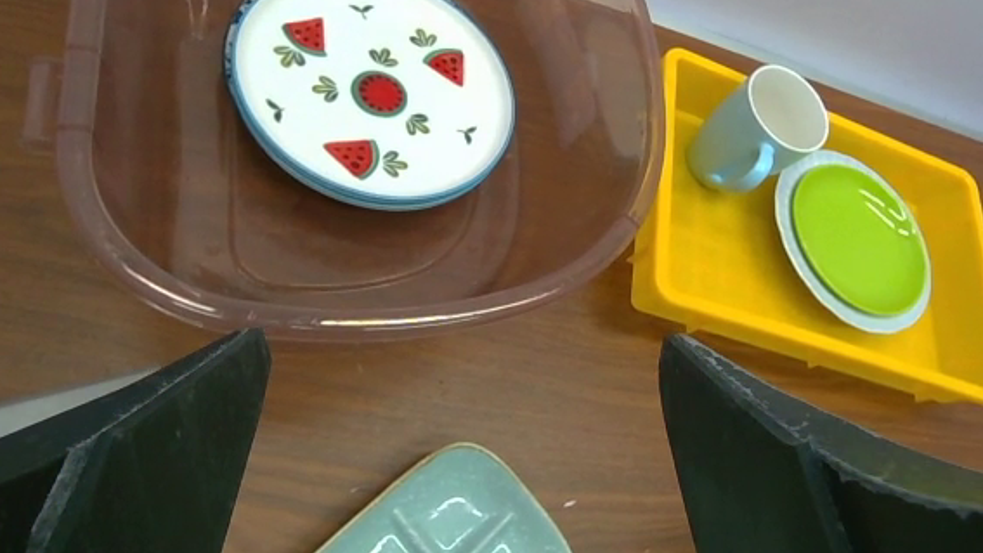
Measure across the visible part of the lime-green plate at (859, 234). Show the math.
Physical size: about 15.1 cm
Edge pixels: (817, 167), (904, 311)
Size in pixels = sqrt((904 - 817)^2 + (311 - 167)^2) = 168 px
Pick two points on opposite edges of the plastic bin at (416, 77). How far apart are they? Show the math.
Physical size: about 41.4 cm
Edge pixels: (33, 77), (657, 77)
Size in pixels = 657 - 33 = 624 px
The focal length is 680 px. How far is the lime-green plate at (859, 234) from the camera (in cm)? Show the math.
Distance from the camera = focal length * physical size / size in pixels = 680 * 15.1 / 168 = 61.1 cm
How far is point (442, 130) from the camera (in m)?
0.498
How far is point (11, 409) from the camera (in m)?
0.376
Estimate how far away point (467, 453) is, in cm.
43.2
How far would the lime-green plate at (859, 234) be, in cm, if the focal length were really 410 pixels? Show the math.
Distance from the camera = focal length * physical size / size in pixels = 410 * 15.1 / 168 = 36.9 cm
